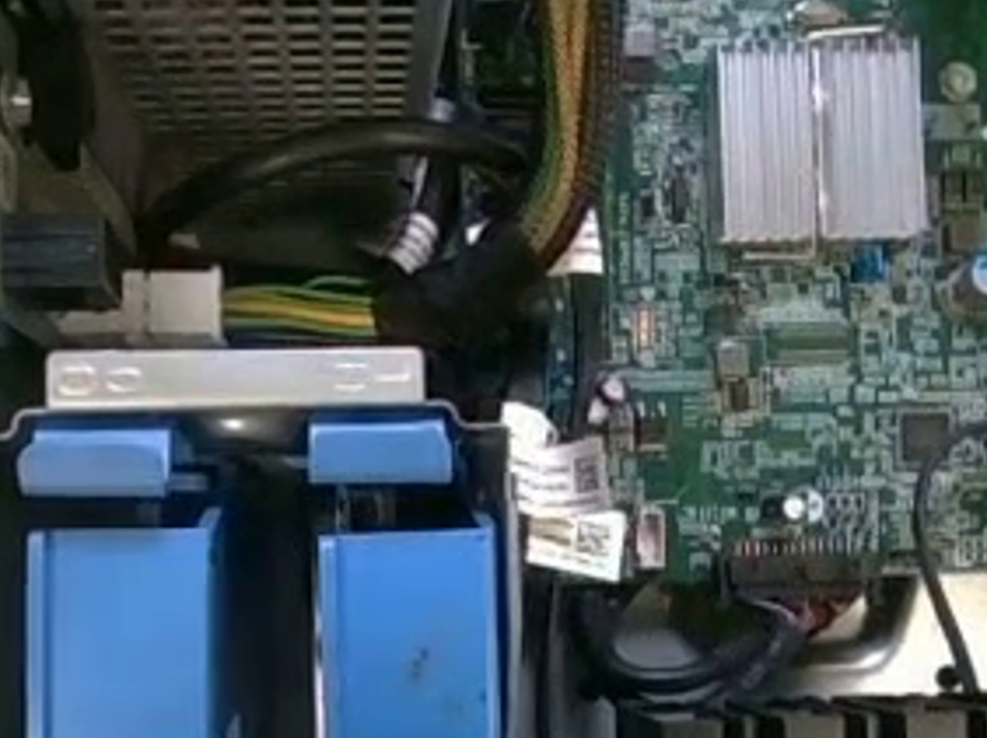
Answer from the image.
Exceeds 4in in width: the silver heatsink @ (820, 145)? Yes or no? -> no
Quick check: how far is the silver heatsink @ (820, 145) from the green board @ (782, 379)? Report lengths in inches. Reply in plain English. -> Between the silver heatsink @ (820, 145) and the green board @ (782, 379), the distance is 2.0in.
depth from camera for the silver heatsink @ (820, 145)
Report lengths in inches. Reply in plain English. -> From where the picture was taken, the silver heatsink @ (820, 145) is about 11.6in away.
